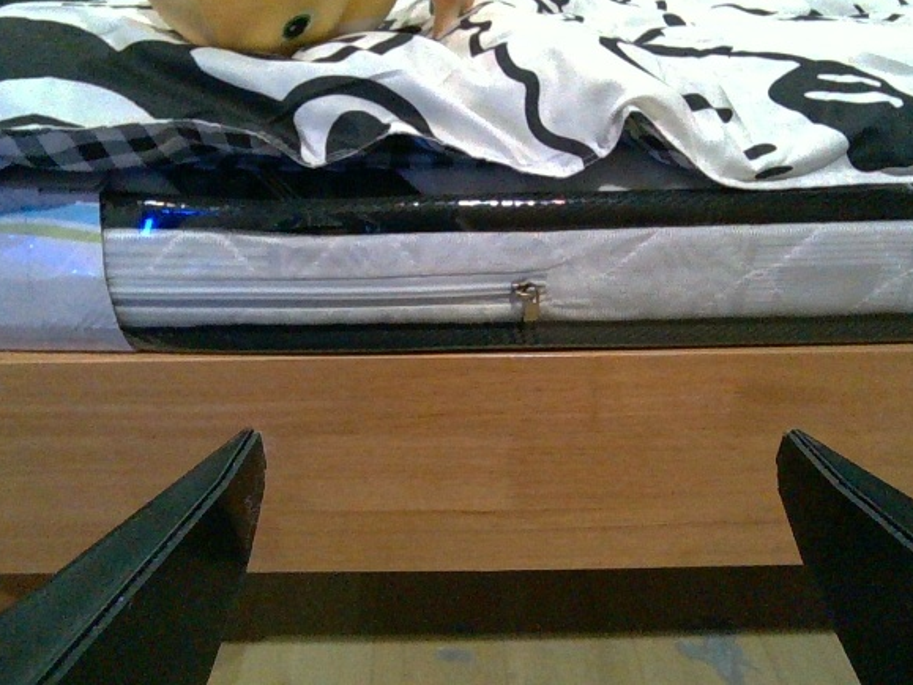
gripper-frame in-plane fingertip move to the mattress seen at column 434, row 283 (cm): 2.3 to the left; 6.7 down
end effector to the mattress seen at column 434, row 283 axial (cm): 18.8
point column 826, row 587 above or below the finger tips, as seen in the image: below
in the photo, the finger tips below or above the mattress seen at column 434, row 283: below
